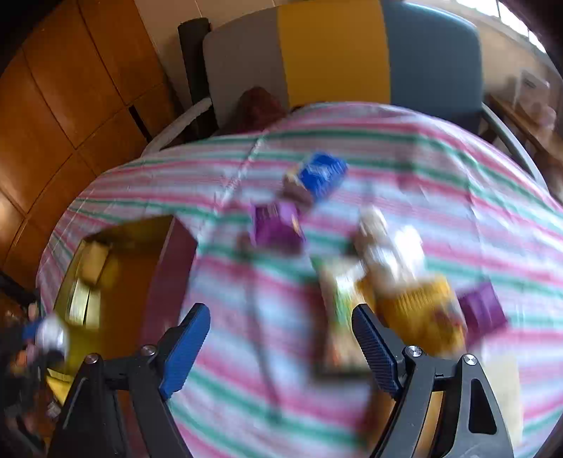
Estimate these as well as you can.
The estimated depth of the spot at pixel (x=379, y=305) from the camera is 149 millimetres.
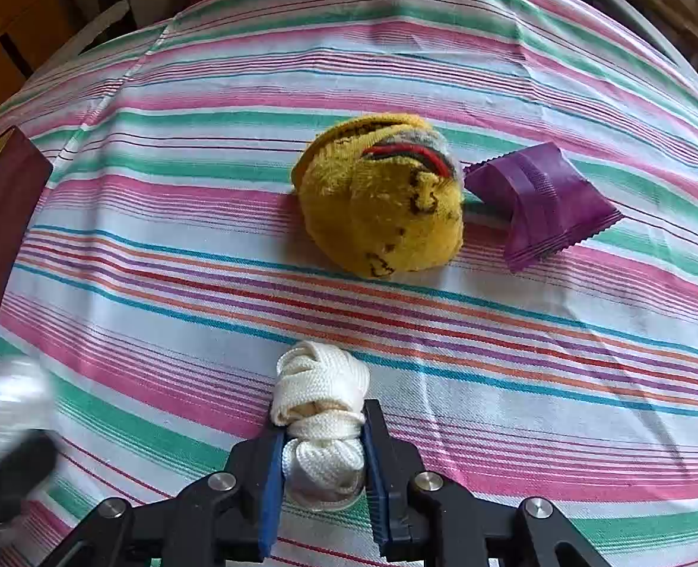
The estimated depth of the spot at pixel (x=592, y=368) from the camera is 121 millimetres.
